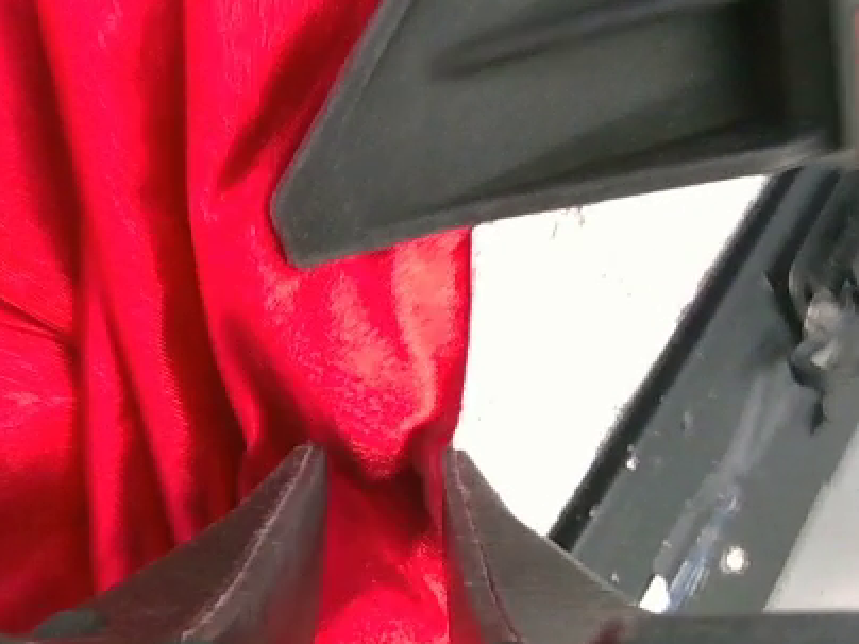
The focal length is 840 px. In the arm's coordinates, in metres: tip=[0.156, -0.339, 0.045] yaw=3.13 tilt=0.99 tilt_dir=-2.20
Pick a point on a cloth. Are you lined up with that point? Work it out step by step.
Cloth: at (37, 66)
Where the gripper would land, going straight down: (377, 466)
Offset right in the image ≈ -0.047 m
Offset up in the image ≈ 0.068 m
Image right, in the arm's axes = (cos(yaw), sin(yaw)) = (cos(3.13), sin(3.13)) = (-1.000, 0.012)
Image up, in the arm's axes = (-sin(yaw), cos(yaw)) = (-0.012, -1.000)
Move = offset right × image right + offset up × image up = -0.047 × (-1.000, 0.012) + 0.068 × (-0.012, -1.000) = (0.046, -0.069) m
Goal = tip + move = (0.156, -0.339) + (0.046, -0.069) = (0.202, -0.408) m
Length of the move = √(0.046² + (-0.069)²) = 0.083 m
Lined up (within 0.02 m)? 0.083 ≥ 0.02, so no
